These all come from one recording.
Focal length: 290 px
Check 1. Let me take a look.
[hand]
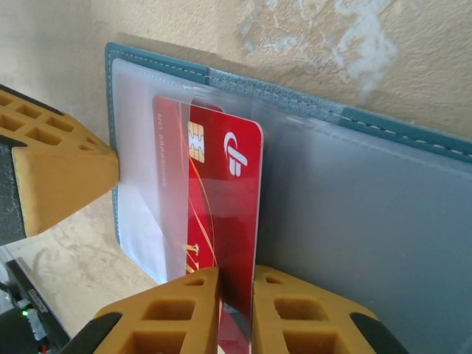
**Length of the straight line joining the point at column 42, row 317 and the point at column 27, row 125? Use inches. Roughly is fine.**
13

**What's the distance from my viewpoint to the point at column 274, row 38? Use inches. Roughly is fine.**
3

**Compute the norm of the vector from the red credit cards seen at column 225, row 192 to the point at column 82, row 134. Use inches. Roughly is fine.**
3

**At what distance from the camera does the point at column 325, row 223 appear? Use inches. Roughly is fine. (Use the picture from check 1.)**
3

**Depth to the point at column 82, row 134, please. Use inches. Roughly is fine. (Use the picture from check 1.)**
5

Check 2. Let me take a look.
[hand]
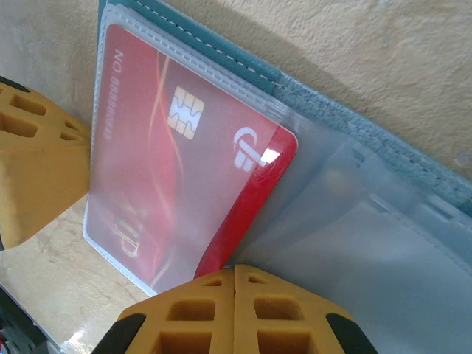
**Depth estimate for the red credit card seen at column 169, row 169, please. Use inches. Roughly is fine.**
3

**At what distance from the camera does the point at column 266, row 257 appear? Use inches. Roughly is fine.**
3

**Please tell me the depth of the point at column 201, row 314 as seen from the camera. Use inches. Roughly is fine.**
3

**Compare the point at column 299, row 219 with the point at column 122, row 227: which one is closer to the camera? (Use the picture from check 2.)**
point at column 299, row 219

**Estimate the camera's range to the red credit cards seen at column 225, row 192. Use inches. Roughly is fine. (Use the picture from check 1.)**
3

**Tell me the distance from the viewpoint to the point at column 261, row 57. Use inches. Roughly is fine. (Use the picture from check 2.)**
3

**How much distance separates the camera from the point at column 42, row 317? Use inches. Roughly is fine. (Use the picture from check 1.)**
13

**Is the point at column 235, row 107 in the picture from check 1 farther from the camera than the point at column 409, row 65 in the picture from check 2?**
Yes

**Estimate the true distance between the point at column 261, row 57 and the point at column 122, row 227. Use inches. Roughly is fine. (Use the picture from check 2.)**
3

